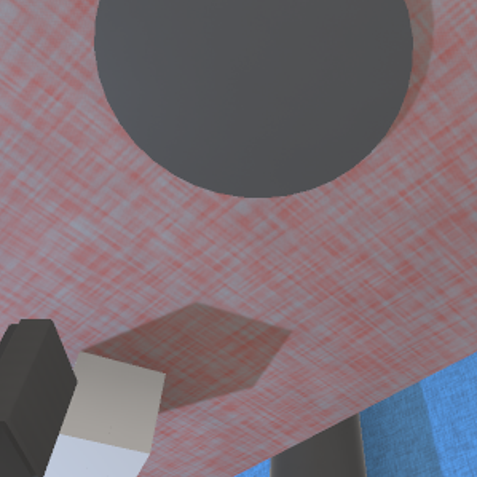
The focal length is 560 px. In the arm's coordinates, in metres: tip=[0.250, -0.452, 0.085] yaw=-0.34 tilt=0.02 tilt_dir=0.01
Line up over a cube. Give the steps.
Cube: pixel (106, 426)
Going straight down, the gripper lands at: (323, 110)
Gap right in the image ≈ -0.091 m
Gap up in the image ≈ -0.130 m
Image right, in the arm's axes = (cos(yaw), sin(yaw)) = (cos(-0.34), sin(-0.34)) = (0.943, -0.333)
Image up, in the arm's axes = (-sin(yaw), cos(yaw)) = (0.333, 0.943)
Move = gap right × image right + gap up × image up = -0.091 × (0.943, -0.333) + (-0.130) × (0.333, 0.943) = (-0.129, -0.092) m
Target = tip + move = (0.250, -0.452) + (-0.129, -0.092) = (0.121, -0.544) m
Length of the move = √((-0.129)² + (-0.092)²) = 0.158 m
Already lined up (within 0.02 m)? 0.158 ≥ 0.02, so no
